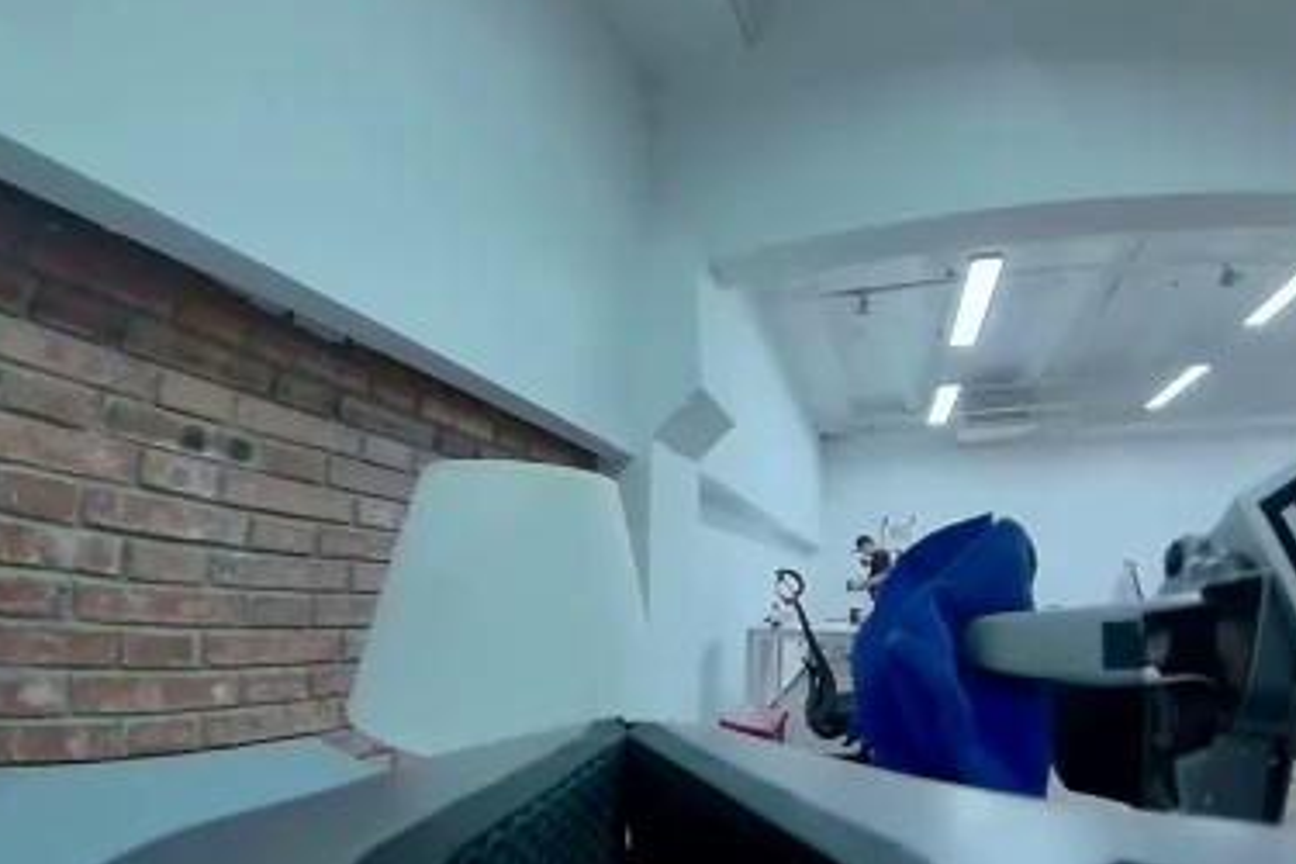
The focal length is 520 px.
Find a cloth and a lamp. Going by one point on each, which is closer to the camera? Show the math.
Cloth: pixel (945, 654), depth ~ 19.1 cm
Lamp: pixel (495, 613), depth ~ 28.1 cm
Comparison: 19.1 < 28.1
Closer: cloth
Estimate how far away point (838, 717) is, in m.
2.32
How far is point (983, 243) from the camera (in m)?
1.58
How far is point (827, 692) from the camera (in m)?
2.39
